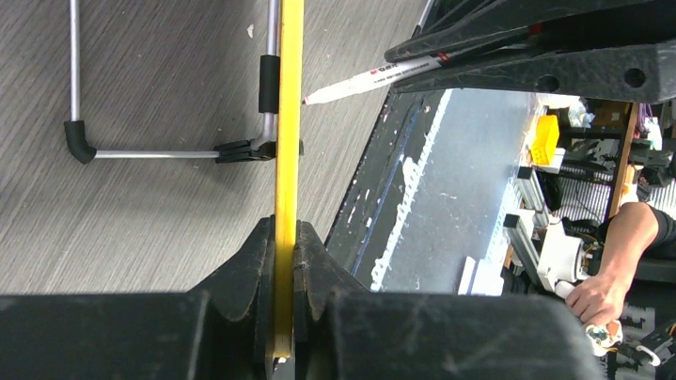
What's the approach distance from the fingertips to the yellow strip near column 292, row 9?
0.022 m more.
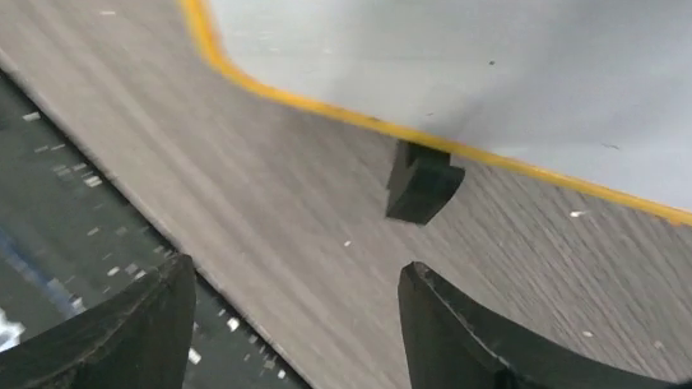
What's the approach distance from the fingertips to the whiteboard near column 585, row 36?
0.054 m more.
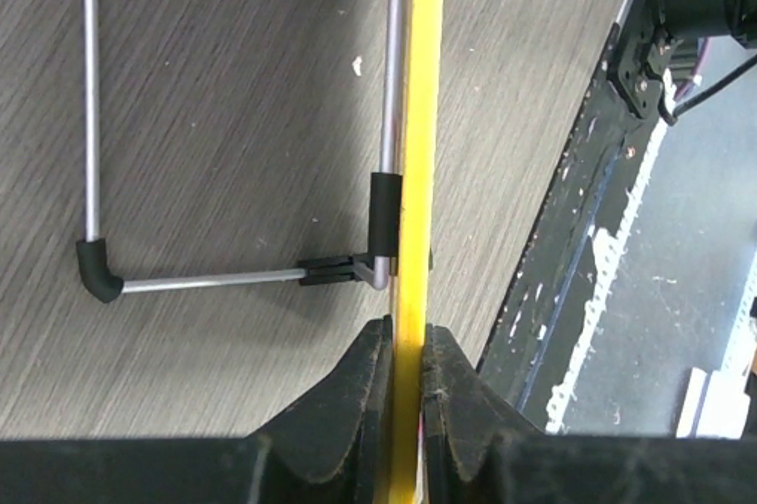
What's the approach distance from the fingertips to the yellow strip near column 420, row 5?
0.030 m more.
